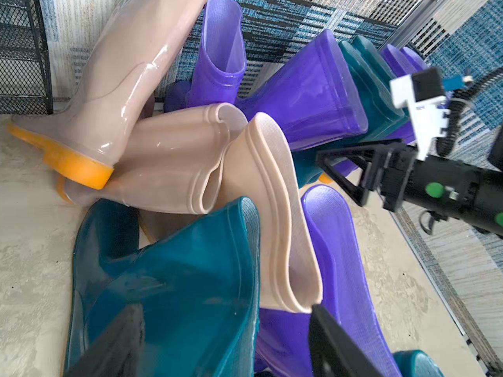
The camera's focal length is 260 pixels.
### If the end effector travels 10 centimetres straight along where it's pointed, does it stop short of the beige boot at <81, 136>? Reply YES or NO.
YES

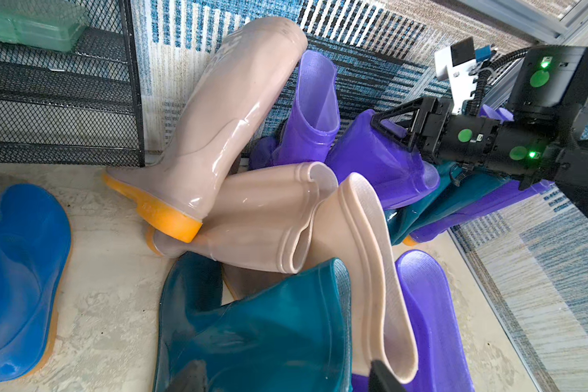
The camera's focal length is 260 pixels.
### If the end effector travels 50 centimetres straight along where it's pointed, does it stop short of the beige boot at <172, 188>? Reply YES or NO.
NO

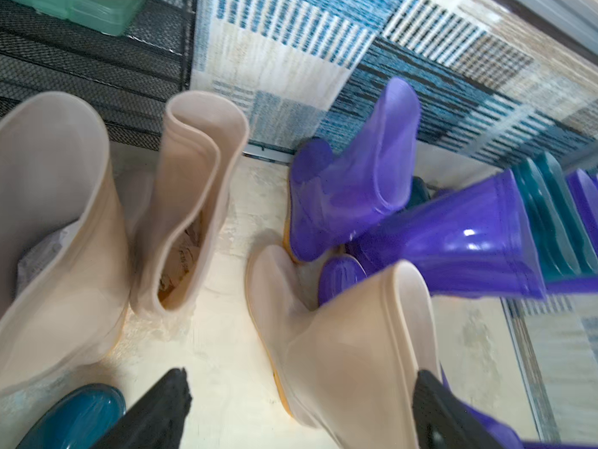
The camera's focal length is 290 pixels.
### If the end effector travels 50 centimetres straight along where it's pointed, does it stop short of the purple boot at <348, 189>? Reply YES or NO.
NO

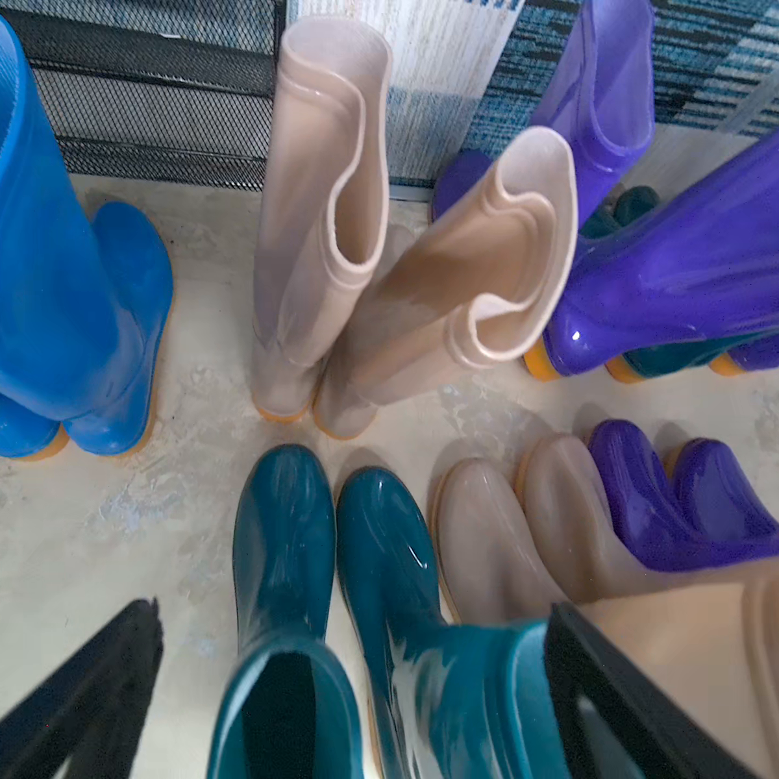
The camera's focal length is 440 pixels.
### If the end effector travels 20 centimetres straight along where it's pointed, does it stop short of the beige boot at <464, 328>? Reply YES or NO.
NO

